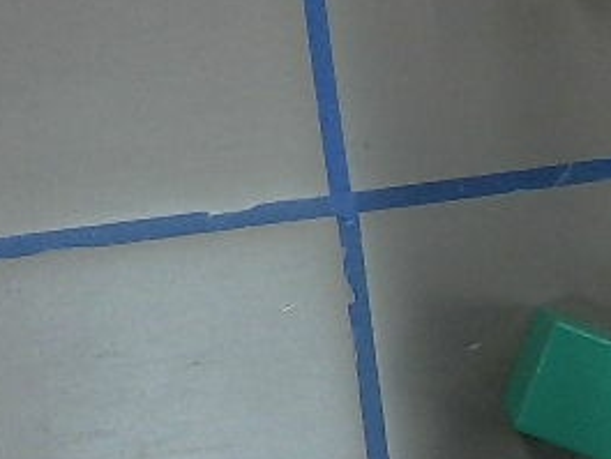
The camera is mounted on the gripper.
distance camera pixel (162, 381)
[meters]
0.508 m
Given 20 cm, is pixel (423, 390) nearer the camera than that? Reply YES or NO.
NO
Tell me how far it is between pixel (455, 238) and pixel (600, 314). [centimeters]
7.7 cm
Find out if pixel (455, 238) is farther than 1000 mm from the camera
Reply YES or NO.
NO
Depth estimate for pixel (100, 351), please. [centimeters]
50.9 cm
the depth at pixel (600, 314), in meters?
0.492 m
